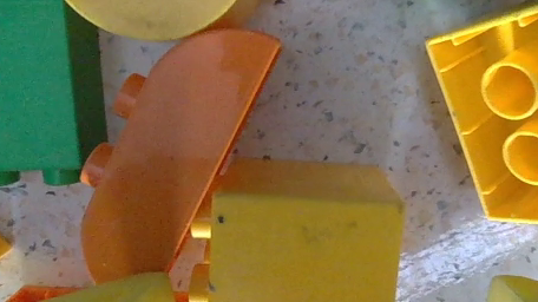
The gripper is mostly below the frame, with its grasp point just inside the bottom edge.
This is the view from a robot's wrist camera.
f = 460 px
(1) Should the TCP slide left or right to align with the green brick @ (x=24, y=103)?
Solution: left
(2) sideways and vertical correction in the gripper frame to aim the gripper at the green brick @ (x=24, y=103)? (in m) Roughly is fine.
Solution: left by 0.07, up by 0.03
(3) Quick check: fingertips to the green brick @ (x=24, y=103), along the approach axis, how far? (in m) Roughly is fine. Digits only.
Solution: 0.02
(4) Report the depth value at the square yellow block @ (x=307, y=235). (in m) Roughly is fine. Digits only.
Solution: 0.09
